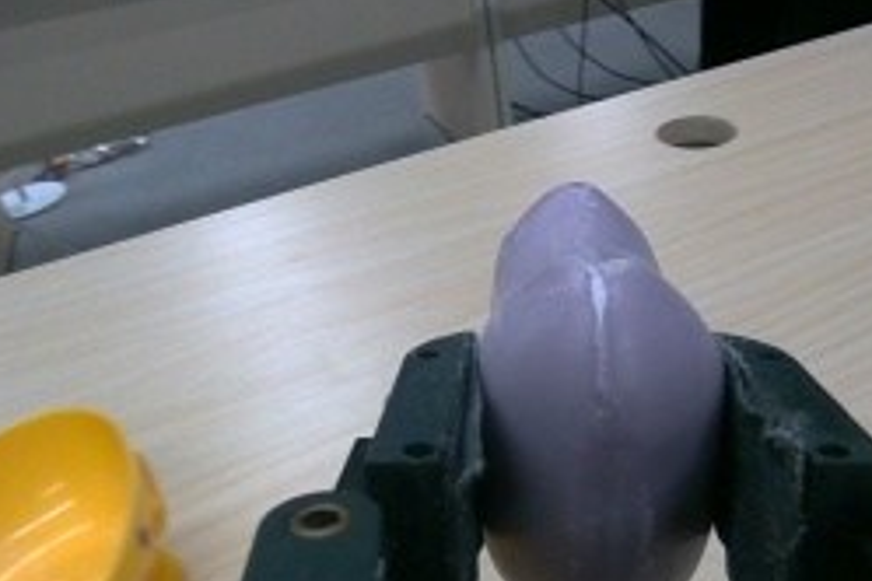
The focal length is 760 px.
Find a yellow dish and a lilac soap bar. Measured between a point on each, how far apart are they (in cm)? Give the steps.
Yellow dish: at (19, 540), depth ≈ 22.6 cm
Lilac soap bar: at (600, 365), depth ≈ 8.2 cm
Gap across the image ≈ 17.1 cm
Depth gap = 22.6 − 8.2 = 14.4 cm
Straight-line distance = √(gap across the image² + depth gap²) = √(17.1² + 14.4²) = 22.4 cm
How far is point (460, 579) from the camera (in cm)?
7.7
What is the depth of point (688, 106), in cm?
52.7
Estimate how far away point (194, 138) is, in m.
2.573
